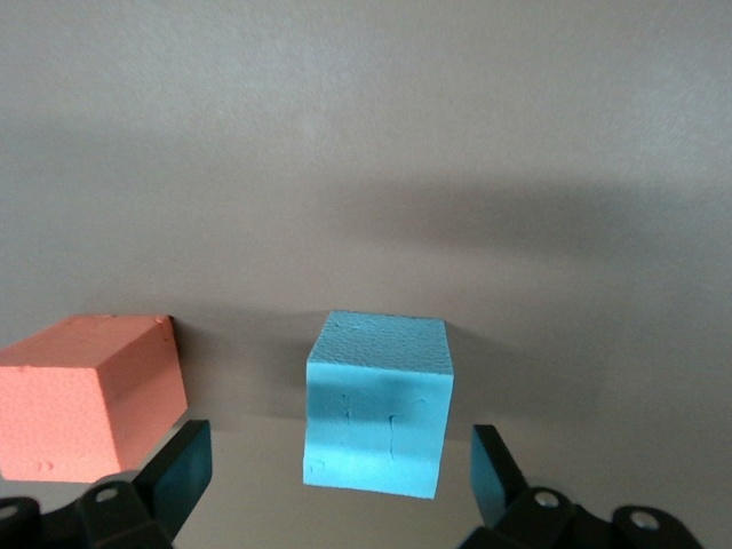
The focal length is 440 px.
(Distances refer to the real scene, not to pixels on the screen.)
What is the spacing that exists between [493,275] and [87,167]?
0.685 ft

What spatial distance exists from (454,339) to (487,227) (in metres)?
0.061

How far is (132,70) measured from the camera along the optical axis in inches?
8.02

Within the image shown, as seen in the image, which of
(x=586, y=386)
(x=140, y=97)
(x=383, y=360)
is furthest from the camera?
(x=586, y=386)

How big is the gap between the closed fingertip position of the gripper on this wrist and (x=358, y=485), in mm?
40

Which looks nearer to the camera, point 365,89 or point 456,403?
point 365,89

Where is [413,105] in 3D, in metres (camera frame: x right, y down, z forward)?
(0.020, -0.078, 0.200)

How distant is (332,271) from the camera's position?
0.741 ft

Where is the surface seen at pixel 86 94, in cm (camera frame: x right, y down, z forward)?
(-13.4, -8.8, 20.8)

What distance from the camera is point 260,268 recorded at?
228mm

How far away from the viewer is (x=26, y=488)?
0.284 meters

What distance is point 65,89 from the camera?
0.208 m

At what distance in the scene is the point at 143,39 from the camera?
0.199 meters

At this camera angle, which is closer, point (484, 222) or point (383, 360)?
point (383, 360)

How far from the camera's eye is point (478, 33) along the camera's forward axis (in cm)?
18.9

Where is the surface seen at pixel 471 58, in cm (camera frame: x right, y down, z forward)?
(4.5, -9.6, 19.2)

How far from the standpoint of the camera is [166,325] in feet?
0.774

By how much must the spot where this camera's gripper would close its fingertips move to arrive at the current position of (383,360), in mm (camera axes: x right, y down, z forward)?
(16, -29, 19)

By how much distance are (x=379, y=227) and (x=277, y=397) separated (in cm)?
11.3

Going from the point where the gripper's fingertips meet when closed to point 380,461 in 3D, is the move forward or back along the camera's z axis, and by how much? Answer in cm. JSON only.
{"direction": "forward", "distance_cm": 2.4}

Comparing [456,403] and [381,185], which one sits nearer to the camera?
[381,185]

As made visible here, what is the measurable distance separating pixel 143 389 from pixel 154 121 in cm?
12.9

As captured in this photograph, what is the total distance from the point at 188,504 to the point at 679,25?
0.846 ft

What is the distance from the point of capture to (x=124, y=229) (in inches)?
8.92

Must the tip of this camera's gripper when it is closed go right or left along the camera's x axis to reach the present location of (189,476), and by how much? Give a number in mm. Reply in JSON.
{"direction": "left", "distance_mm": 44}

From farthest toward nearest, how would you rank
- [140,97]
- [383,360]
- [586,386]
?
1. [586,386]
2. [140,97]
3. [383,360]
